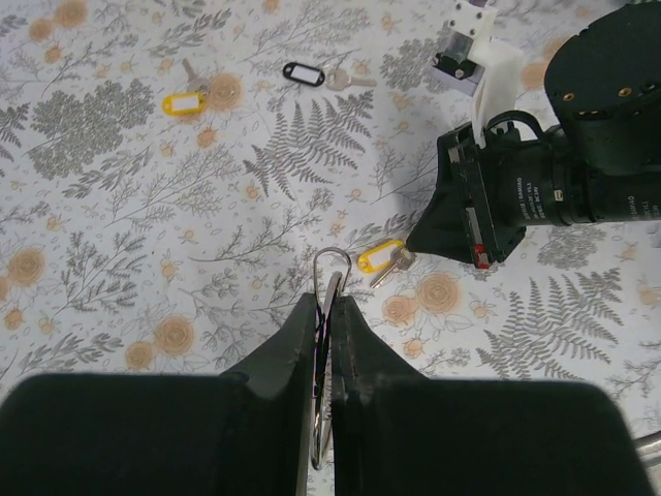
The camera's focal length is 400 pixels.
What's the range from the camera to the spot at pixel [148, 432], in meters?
The camera is 0.031 meters from the spot at pixel [148, 432].
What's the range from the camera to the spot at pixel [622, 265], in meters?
The camera is 0.378 meters from the spot at pixel [622, 265].
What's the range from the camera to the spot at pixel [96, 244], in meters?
The camera is 0.419 meters from the spot at pixel [96, 244].
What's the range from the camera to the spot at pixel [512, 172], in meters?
The camera is 0.262 meters from the spot at pixel [512, 172].
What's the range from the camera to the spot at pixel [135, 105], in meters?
The camera is 0.444 meters from the spot at pixel [135, 105].
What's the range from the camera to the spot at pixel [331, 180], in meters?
The camera is 0.413 meters from the spot at pixel [331, 180].
